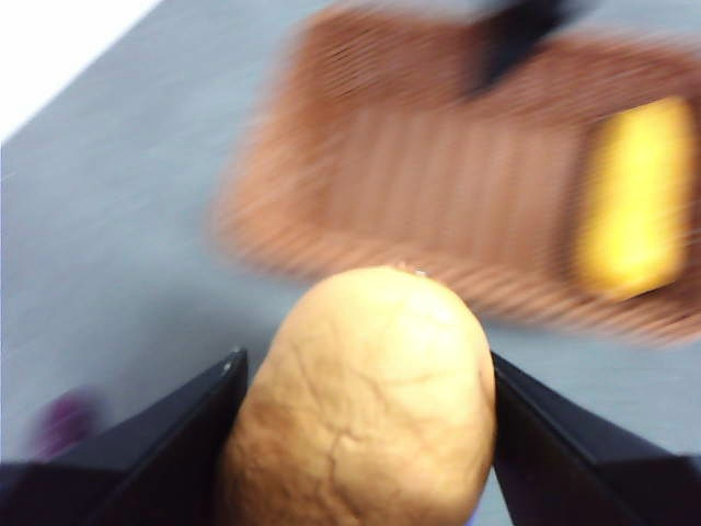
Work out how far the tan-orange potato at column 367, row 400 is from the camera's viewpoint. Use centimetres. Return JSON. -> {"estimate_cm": 8.7}
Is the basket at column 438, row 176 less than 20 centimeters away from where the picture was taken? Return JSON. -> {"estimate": false}
